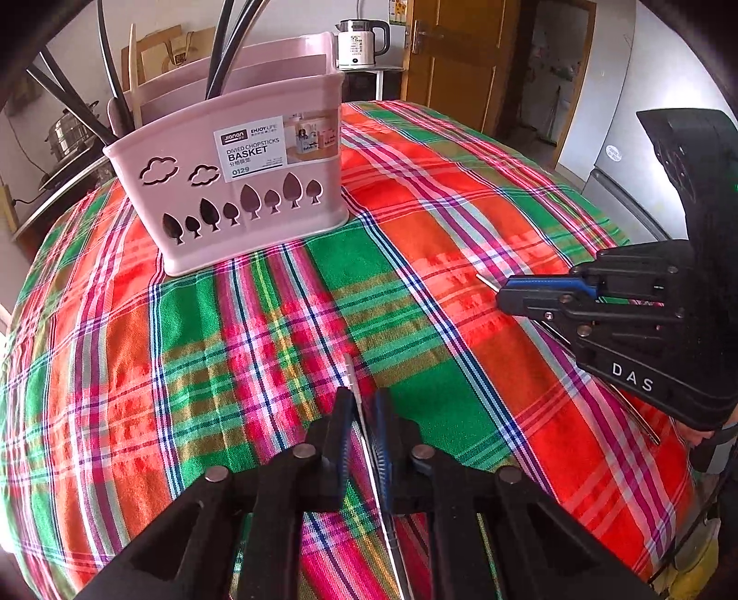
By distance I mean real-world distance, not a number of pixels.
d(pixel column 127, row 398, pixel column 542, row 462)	9.0 inches
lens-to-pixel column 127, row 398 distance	4.6 inches
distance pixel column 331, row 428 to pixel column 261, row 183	5.7 inches
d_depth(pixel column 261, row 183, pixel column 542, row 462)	1.6 inches
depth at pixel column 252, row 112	4.3 inches
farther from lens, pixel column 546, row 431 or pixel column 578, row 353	pixel column 546, row 431
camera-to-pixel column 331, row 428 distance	3.6 inches
